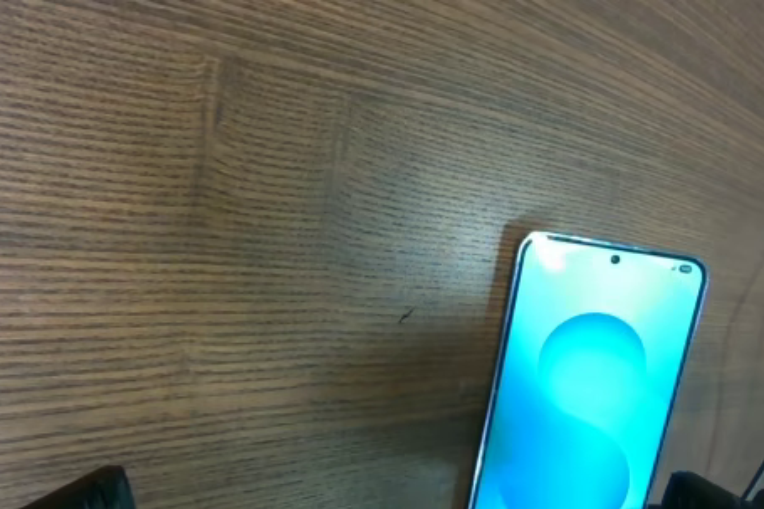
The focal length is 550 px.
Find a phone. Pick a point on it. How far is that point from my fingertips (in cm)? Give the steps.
Where the fingertips would meet: pixel (399, 496), depth ≈ 9.5 cm
Phone: pixel (603, 296), depth ≈ 19.8 cm
Ahead = object depth - fingertip depth = 19.8 - 9.5 = 10.3 cm
Right of the fingertips ≈ 7.3 cm
Down from the fingertips ≈ -3.6 cm
Total distance = √(ahead² + right² + down²) = √(10.3² + 7.3² + (-3.6)²) = 13.1 cm
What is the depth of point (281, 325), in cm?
15.7
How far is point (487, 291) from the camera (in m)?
0.202
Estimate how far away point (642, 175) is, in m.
0.240
